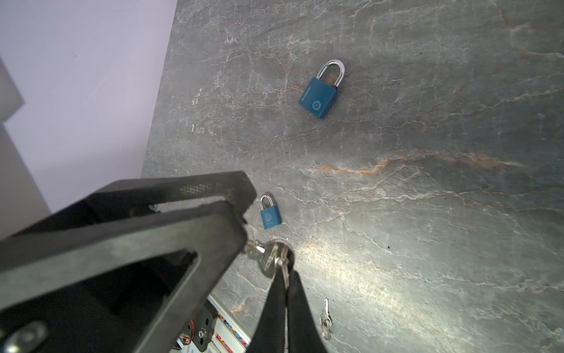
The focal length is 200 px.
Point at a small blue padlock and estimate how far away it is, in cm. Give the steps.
Position in the image: (269, 214)
Endpoints: (265, 194), (273, 226)
Size in the image = sqrt((273 - 265)^2 + (226 - 194)^2) = 33 px
Real size ≈ 4.5 cm
Depth = focal length * real size / size in the image = 200 * 4.5 / 33 = 27.3 cm
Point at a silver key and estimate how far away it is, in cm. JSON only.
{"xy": [326, 321], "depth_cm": 22.7}
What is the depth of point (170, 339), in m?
0.066
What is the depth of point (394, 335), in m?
0.193
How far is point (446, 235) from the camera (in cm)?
17.6
